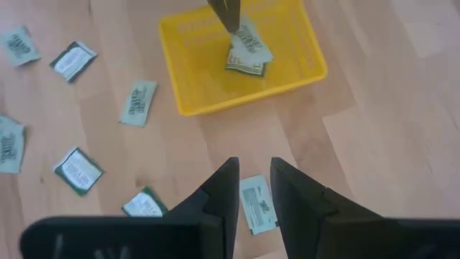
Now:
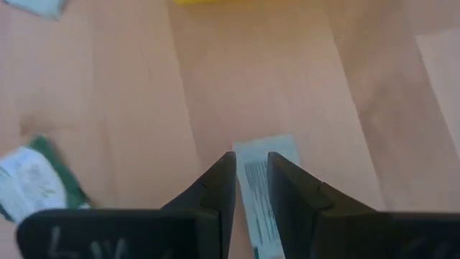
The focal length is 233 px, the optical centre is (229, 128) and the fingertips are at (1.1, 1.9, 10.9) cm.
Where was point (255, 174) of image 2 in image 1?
[251, 197]
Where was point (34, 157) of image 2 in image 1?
[146, 197]
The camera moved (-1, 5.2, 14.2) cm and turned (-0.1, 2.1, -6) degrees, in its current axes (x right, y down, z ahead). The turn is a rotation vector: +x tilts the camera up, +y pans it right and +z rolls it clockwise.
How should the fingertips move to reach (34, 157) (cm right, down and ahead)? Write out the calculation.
Same point in image 1: (146, 197)
Lens distortion: small
Corrected for the turn = (146, 197) rotated by (0.1, -2.1, 6) degrees = (129, 188)
Shift in x = 129 - 34 = 95 px
Pixels from centre = 129 - 229 = -100 px
Depth = (focal length * move right - pixels from centre * move ahead) / shift = (233 * (-1) - (-100) * 14.2) / 95 = (-233 - (-1420)) / 95 = 1187 / 95 = 12.5 cm
Right of the camera = (x - centre x) * depth / focal length = (34 - 229) * 12.5 / 233 = -10.5 cm
Down from the camera = (y - centre y) * depth / focal length = (157 - 128) * 12.5 / 233 = 1.6 cm
From the fingertips = (right, down, depth) - fingertips = (-10.5, 1.6, 12.5) - (1.1, 1.9, 10.9) = (-11.6, -0.3, 1.6) cm
If I closed now, would that point be between the fingertips? no
